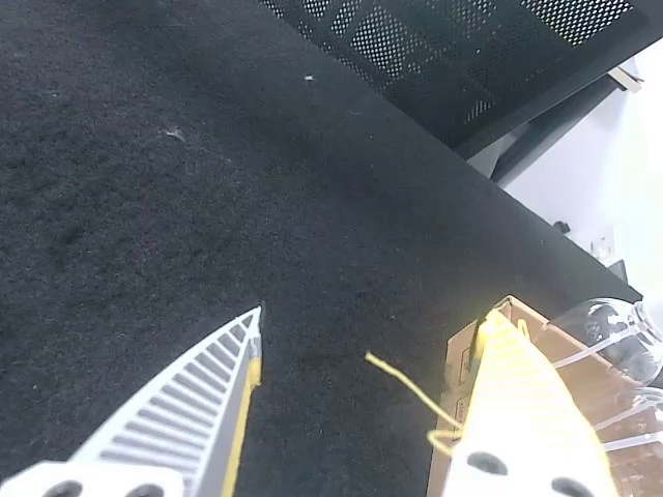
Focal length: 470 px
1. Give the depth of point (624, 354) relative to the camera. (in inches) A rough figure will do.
Roughly 8 in
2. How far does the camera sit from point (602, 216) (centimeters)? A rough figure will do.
Roughly 162 cm
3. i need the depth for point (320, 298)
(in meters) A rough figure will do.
Roughly 0.25 m
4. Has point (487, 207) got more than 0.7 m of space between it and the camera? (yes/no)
No
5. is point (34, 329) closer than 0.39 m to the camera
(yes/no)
Yes
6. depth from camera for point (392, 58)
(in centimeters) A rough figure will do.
Roughly 50 cm
